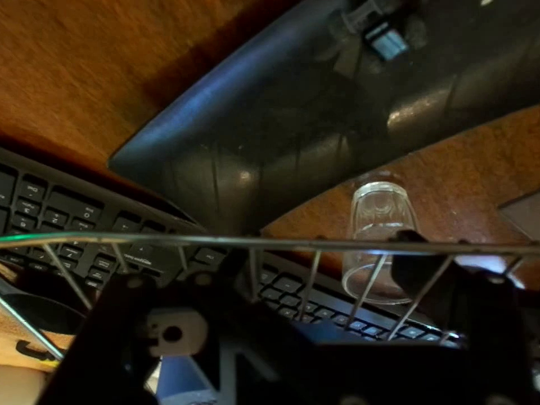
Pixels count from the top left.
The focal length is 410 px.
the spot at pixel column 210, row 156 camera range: 21.9 centimetres
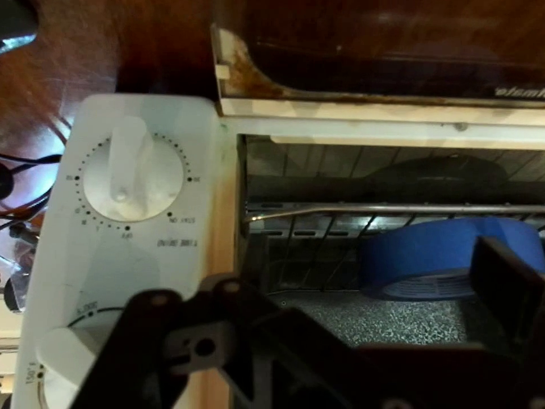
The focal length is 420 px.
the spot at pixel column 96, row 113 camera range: 18.9 centimetres
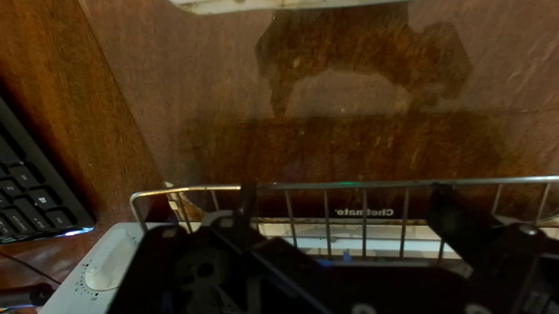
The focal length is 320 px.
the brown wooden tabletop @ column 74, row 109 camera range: 23.6 centimetres
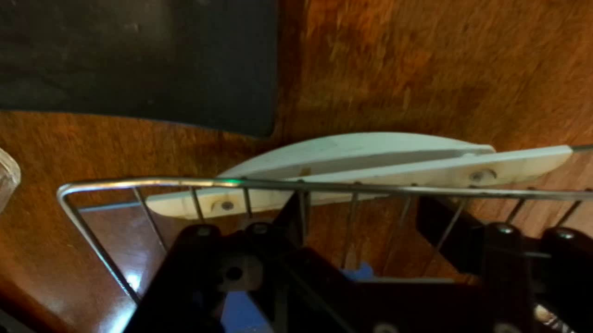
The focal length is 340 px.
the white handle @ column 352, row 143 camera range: 17.0 centimetres
